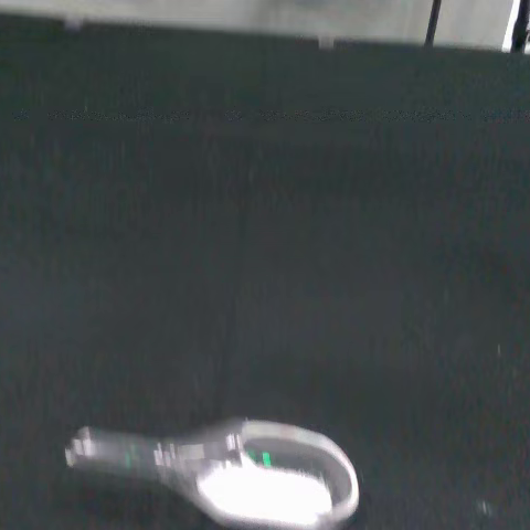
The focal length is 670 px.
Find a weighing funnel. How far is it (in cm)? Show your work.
Pixel: (234, 475)
Endpoints: (102, 474), (356, 474)
Size in pixels = 356 - 102 = 254 px
Real size ~ 10.0 cm
Distance = focal length * real size / size in pixels = 670 * 10.0 / 254 = 26.4 cm
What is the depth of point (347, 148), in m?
0.545
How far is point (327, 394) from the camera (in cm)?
31.1
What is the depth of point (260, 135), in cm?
55.9
